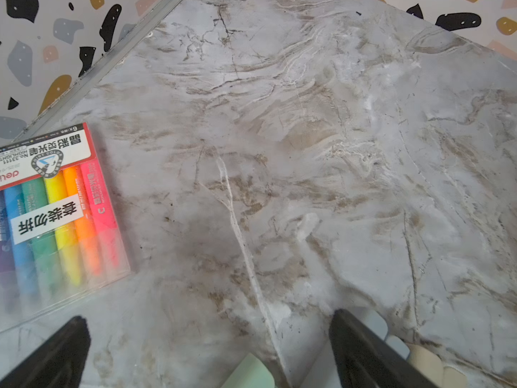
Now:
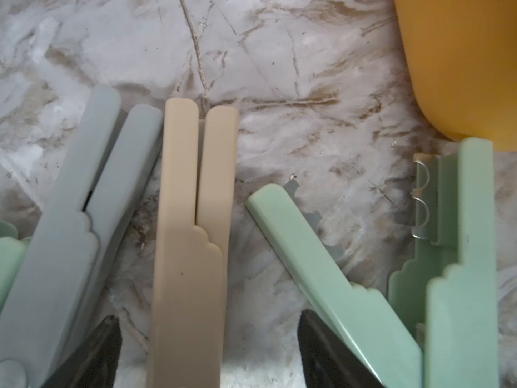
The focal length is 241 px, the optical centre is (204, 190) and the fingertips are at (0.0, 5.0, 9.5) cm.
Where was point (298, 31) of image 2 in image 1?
[496, 312]
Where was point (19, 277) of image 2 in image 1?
out of view
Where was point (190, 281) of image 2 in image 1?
out of view
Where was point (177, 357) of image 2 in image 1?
out of view
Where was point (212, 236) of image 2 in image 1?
out of view
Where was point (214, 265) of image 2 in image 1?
out of view
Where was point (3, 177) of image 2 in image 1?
[259, 320]
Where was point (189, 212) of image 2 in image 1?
out of view
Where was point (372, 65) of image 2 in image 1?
out of view
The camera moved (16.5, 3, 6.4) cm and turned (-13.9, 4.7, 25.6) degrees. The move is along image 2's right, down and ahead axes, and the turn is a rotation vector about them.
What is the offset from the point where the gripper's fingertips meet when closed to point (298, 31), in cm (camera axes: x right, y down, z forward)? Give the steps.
Match in image 1: (496, 312)
Lens distortion: small
With the camera's turn undone = (496, 312) rotated by (13.9, -4.7, -25.6) degrees = (454, 125)
Shift in x = 454 - 298 = 156 px
Pixels from centre = 454 - 204 = 250 px
Depth = (focal length · move right - pixels from centre · move ahead) / shift = (241 · 16.5 - 250 · 6.4) / 156 = (3976.5 - 1600) / 156 = 2376.5 / 156 = 15.2 cm
Right of the camera ≈ 6.0 cm
Down from the camera ≈ -9.4 cm
From the fingertips = (right, down, depth) - fingertips = (6.0, -9.4, 15.2) - (0.0, 5.0, 9.5) = (6.0, -14.4, 5.7) cm
If I closed now, would that point be between the fingertips? no
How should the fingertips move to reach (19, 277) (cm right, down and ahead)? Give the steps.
Match in image 1: out of view, so can't triangulate
Depth by eye ≈ 10.1 cm
Right of the camera ≈ -7.8 cm
Down from the camera ≈ 3.4 cm
From the fingertips = (right, down, depth) - fingertips = (-7.8, 3.4, 10.1) - (0.0, 5.0, 9.5) = (-7.8, -1.6, 0.6) cm
If I closed now, would that point be between the fingertips? no
